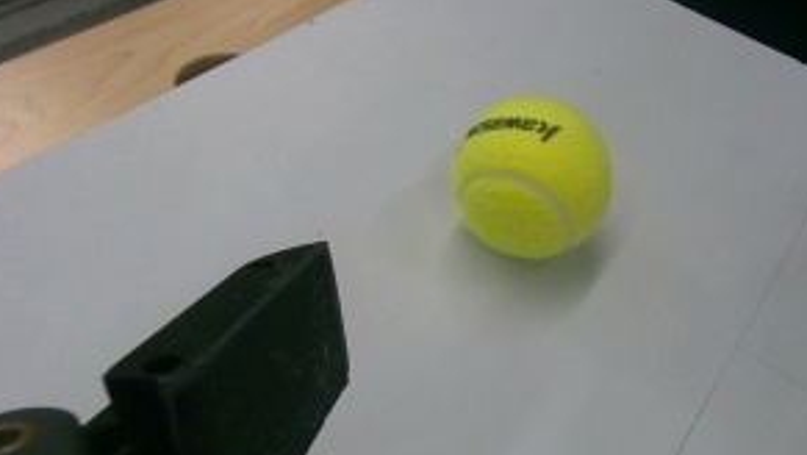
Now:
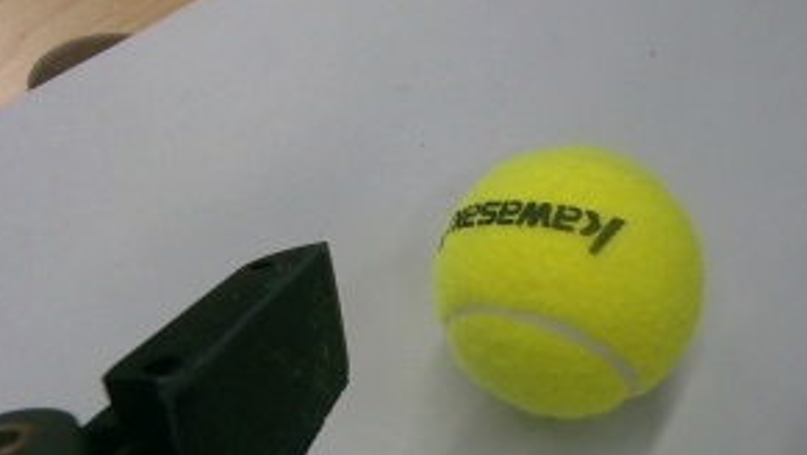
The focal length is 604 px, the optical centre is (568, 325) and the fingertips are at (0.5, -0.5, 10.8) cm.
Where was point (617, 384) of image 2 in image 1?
[558, 221]
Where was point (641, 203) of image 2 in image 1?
[571, 121]
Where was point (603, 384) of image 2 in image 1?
[550, 218]
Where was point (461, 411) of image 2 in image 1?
[466, 265]
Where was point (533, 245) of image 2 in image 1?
[511, 138]
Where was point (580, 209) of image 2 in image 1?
[537, 120]
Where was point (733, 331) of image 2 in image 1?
[647, 232]
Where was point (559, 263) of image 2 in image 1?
[525, 146]
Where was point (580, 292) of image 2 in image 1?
[536, 161]
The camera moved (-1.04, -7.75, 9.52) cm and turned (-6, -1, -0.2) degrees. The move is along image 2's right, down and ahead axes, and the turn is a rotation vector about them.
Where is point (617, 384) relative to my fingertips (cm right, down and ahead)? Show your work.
In image 1: (558, 221)
Lens distortion: small
Corrected for the turn = (558, 221) rotated by (6, 1, 0.2) degrees = (569, 154)
Shift in y = 154 - 384 = -230 px
Pixels from centre = 154 - 325 = -171 px
Depth = (focal length * move down - pixels from centre * move ahead) / shift = (604 * (-7.75) - (-171) * 9.52) / (-230) = (-4681 - (-1627.92)) / (-230) = -3053.08 / (-230) = 13.3 cm
Right of the camera = (x - centre x) * depth / focal length = (617 - 568) * 13.3 / 604 = 1.1 cm
Down from the camera = (y - centre y) * depth / focal length = (384 - 325) * 13.3 / 604 = 1.3 cm
Offset = (right, down, depth) - fingertips = (1.1, 1.3, 13.3) - (0.5, -0.5, 10.8) = (0.6, 1.8, 2.5) cm
Is that point where the fingertips would close? no
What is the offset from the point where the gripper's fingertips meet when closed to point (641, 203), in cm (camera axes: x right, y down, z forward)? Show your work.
In image 1: (571, 121)
Lens distortion: small
Corrected for the turn = (571, 121) rotated by (6, 1, 0.2) degrees = (583, 48)
Shift in y = 48 - 203 = -155 px
Pixels from centre = 48 - 325 = -277 px
Depth = (focal length * move down - pixels from centre * move ahead) / shift = (604 * (-7.75) - (-277) * 9.52) / (-155) = (-4681 - (-2637.04)) / (-155) = -2043.96 / (-155) = 13.2 cm
Right of the camera = (x - centre x) * depth / focal length = (641 - 568) * 13.2 / 604 = 1.6 cm
Down from the camera = (y - centre y) * depth / focal length = (203 - 325) * 13.2 / 604 = -2.7 cm
Offset = (right, down, depth) - fingertips = (1.6, -2.7, 13.2) - (0.5, -0.5, 10.8) = (1.1, -2.2, 2.4) cm
Is that point where the fingertips would close? no
